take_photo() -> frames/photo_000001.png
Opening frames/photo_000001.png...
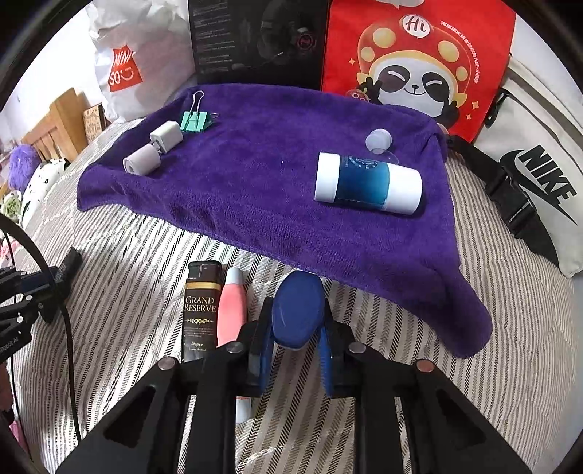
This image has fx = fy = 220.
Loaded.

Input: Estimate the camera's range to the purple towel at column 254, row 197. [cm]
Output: 16.7
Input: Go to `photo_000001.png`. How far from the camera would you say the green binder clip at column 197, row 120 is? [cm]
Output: 21.8
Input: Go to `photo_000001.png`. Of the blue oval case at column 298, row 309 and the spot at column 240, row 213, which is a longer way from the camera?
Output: spot at column 240, row 213
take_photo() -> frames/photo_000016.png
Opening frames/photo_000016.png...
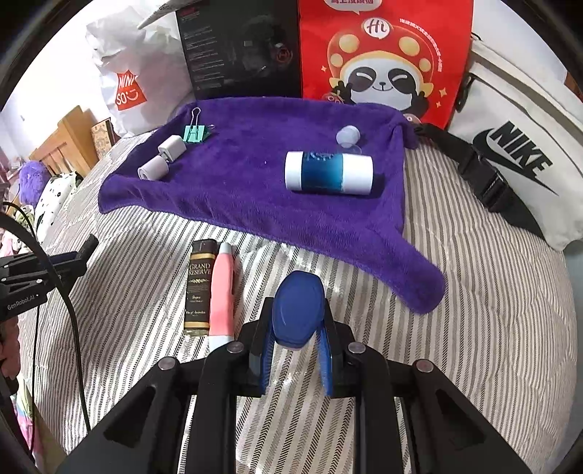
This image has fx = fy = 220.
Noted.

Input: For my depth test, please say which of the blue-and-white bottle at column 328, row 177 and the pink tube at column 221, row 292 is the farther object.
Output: blue-and-white bottle
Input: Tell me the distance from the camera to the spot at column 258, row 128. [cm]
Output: 27.9
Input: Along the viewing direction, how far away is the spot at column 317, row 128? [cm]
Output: 26.7
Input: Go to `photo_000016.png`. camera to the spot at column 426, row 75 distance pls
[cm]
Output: 19.4
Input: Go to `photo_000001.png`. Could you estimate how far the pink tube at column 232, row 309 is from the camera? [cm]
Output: 11.5
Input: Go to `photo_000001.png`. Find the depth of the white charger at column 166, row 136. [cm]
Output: 19.1
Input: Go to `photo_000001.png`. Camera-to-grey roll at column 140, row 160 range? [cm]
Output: 16.3
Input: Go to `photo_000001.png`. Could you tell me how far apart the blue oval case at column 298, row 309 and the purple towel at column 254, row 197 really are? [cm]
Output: 10.3
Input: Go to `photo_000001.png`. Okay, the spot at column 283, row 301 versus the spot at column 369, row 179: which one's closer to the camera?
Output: spot at column 283, row 301
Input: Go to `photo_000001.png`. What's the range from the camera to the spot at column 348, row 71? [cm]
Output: 21.0
